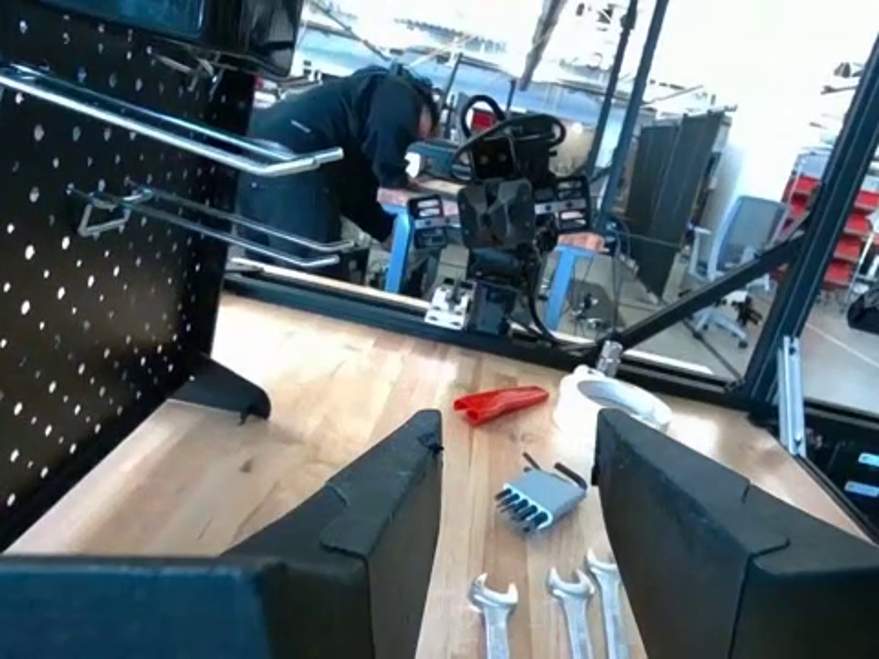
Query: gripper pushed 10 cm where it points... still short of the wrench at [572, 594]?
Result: Yes.
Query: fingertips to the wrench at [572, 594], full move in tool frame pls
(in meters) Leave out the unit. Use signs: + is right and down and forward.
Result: (0.050, 0.218, 0.190)
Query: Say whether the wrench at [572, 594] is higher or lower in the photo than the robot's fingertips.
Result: Lower.
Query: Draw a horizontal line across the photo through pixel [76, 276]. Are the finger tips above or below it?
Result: Below.
